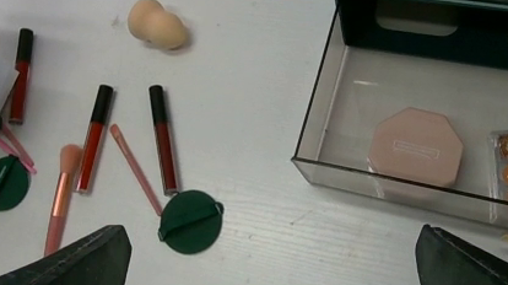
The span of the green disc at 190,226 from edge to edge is 5 cm.
